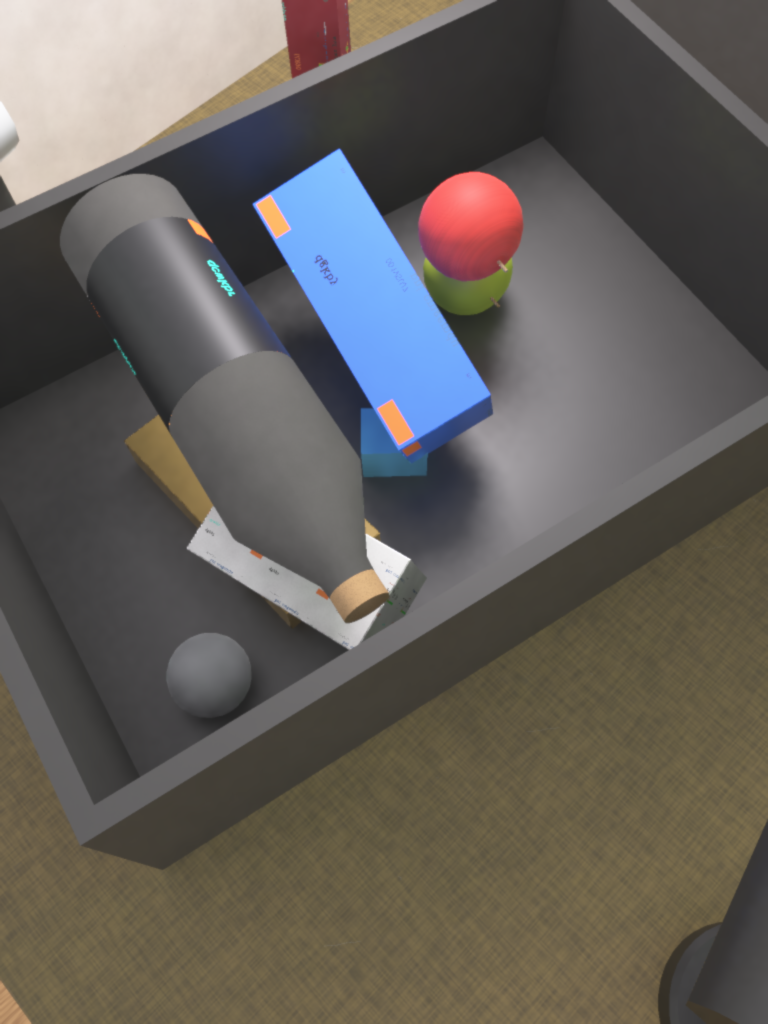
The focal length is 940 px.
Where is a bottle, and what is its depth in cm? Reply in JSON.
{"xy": [224, 386], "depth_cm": 53.2}
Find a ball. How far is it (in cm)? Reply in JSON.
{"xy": [209, 675], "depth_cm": 60.8}
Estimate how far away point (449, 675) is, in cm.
62.4
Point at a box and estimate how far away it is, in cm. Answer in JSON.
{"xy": [375, 307], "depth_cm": 64.4}
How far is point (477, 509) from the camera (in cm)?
71.3
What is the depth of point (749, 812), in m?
0.62
